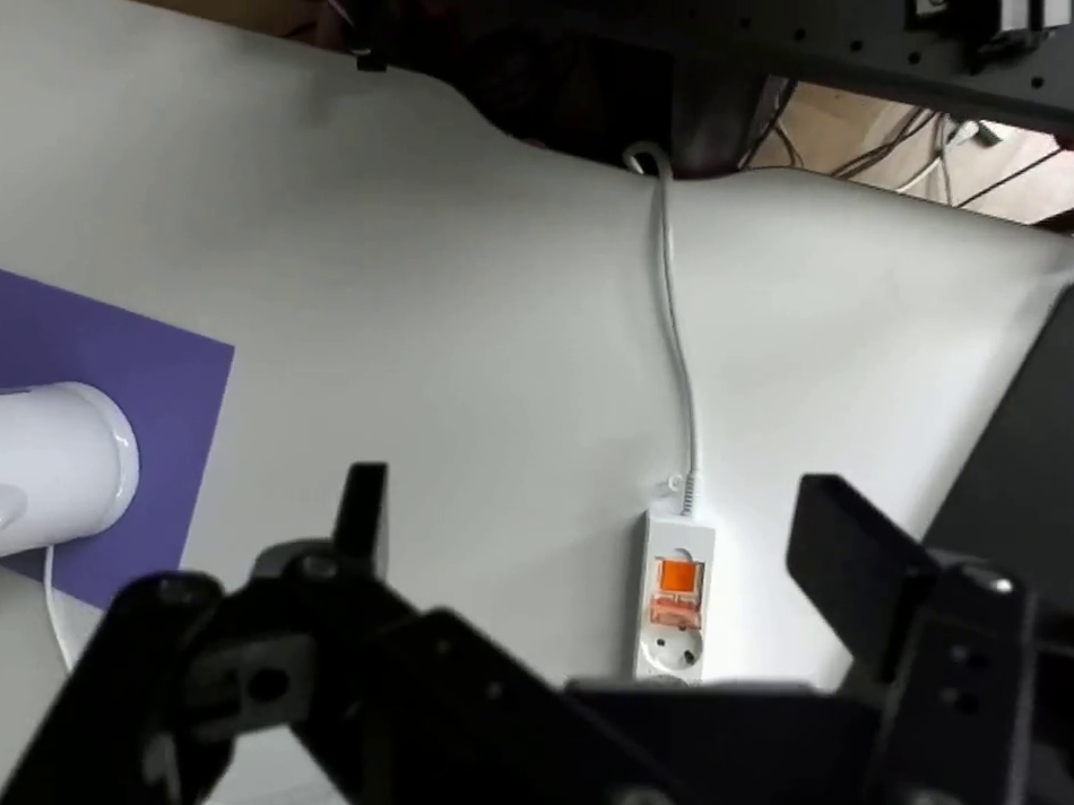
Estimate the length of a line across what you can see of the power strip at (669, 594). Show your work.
Real size ≈ 4.6 cm
Edges: (639, 591), (707, 598)
Apparent size = √((707 - 639)² + (598 - 591)²) = 68 px
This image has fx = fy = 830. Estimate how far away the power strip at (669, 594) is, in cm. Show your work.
Distance from the camera = focal length · real size / apparent size = 830 · 4.6 / 68 = 56.1 cm
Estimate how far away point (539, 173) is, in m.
0.609
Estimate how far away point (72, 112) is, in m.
0.705
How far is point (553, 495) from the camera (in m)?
0.623
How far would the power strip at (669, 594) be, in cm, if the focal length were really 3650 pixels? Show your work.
Distance from the camera = focal length · real size / apparent size = 3650 · 4.6 / 68 = 246.9 cm
